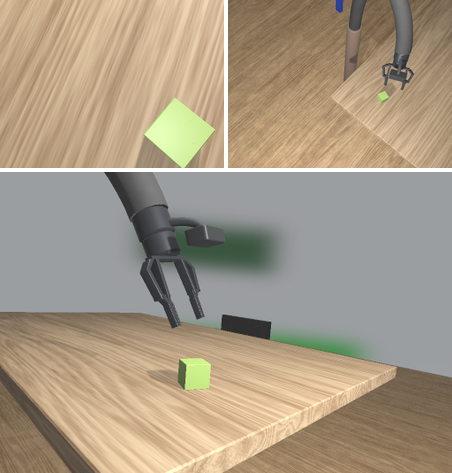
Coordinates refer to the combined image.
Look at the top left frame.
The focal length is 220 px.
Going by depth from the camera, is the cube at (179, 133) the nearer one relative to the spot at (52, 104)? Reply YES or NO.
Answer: YES.
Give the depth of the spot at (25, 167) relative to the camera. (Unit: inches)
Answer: The spot at (25, 167) sits about 9.0 in away.
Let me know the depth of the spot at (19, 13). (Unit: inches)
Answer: About 10.8 in from the camera.
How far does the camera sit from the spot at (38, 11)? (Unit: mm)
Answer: It's about 270 mm away.
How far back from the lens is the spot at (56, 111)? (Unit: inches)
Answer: Approximately 9.3 in.
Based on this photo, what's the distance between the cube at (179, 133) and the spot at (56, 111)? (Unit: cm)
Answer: Roughly 12.7 cm in a straight line.
